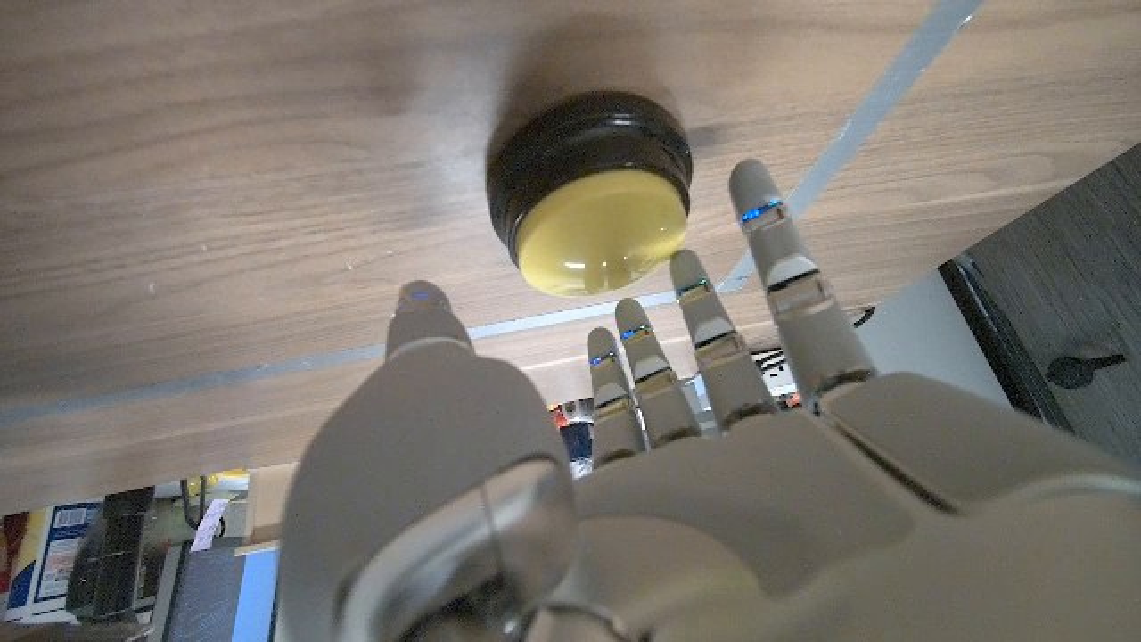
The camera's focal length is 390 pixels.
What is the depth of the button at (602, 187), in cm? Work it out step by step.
Physical size ≈ 7.8 cm
Edges: (503, 242), (686, 142)
Apparent size = √((686 − 503)² + (242 − 142)²) = 209 px
Depth = focal length × physical size / apparent size = 390 × 7.8 / 209 = 14.6 cm
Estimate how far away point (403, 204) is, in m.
0.16
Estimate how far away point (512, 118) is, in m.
0.14
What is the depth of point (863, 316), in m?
0.44
